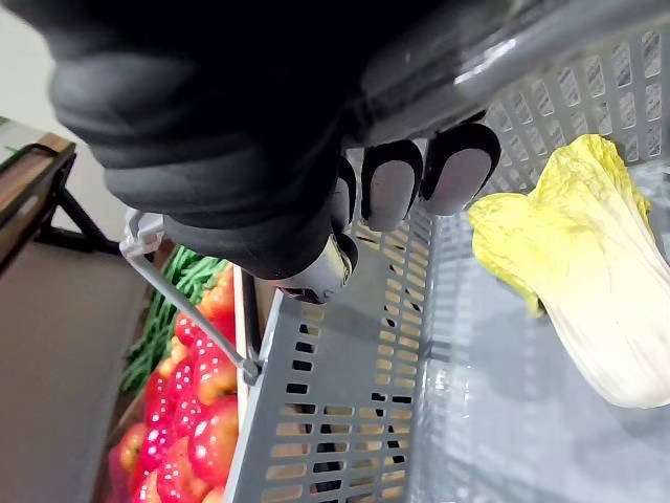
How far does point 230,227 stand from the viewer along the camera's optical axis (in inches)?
2.67

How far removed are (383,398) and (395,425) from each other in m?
0.02

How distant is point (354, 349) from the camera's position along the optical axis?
23.8 centimetres

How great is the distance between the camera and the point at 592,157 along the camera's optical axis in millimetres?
195

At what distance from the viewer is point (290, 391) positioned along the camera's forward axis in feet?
0.67

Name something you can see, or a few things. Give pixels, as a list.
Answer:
- pale yellow-green cabbage (598, 283)

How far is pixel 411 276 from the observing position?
300 millimetres

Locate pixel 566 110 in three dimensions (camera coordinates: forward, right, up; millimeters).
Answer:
(197, 149, 94)

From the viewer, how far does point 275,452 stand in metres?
0.19

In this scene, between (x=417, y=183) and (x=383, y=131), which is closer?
(x=383, y=131)

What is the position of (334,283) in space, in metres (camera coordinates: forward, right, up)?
(0.106, 0.002, -0.007)

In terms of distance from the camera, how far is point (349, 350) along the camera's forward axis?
235 mm

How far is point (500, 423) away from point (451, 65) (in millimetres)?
262

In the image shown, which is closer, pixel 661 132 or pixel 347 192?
pixel 347 192

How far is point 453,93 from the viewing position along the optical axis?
0.201 ft

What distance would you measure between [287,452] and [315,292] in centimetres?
13.7

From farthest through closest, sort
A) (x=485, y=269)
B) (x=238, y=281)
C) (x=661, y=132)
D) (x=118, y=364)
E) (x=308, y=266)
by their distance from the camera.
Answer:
(x=118, y=364), (x=238, y=281), (x=485, y=269), (x=661, y=132), (x=308, y=266)

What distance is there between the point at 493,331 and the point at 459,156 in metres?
0.21
